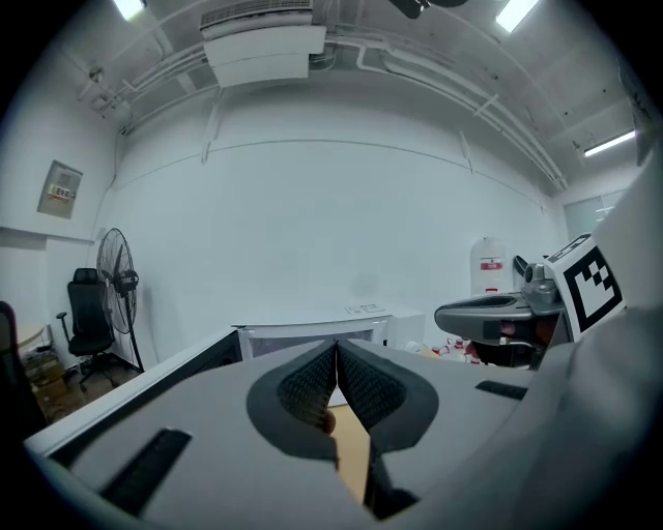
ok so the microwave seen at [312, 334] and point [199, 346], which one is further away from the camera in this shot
the microwave seen at [312, 334]
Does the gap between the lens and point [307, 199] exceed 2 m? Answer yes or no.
no
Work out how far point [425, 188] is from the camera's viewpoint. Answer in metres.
1.136 m
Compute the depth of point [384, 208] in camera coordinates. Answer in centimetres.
108.1 cm
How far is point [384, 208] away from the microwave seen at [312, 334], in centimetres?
104.2 cm
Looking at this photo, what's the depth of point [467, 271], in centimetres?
116.5 cm
